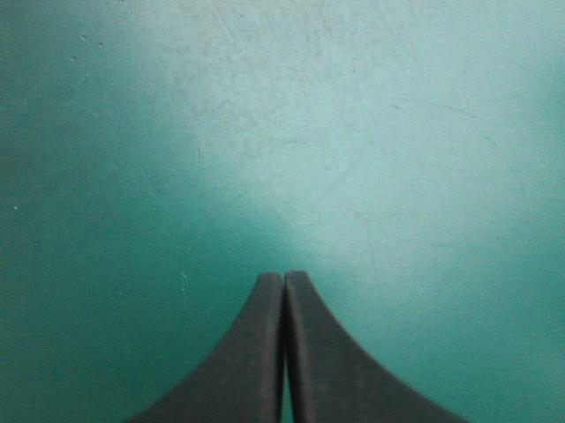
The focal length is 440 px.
> How distant is the surface at column 251, row 405 from the surface at column 522, row 287? (in millimeters) Format: JSON
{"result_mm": 225}
> Depth of the surface at column 214, row 204 from the viewer? (in millimeters) Format: JSON
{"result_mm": 240}
> Is the camera more than 400 millimetres away from the surface at column 522, row 287? Format: JSON
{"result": false}
> Is the surface at column 102, row 195 set back farther from the camera than the surface at column 383, row 374? Format: JSON
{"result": true}
> How much is the distance from the surface at column 214, row 204 to the surface at column 383, row 374? (in millimeters) Format: JSON
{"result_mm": 178}
> distance from the surface at column 102, row 195 to the surface at column 203, row 147? (in millimeters) Format: JSON
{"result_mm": 60}
> Compute the depth of the surface at column 282, row 160 in camera coordinates. (in millimeters) Format: JSON
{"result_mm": 243}
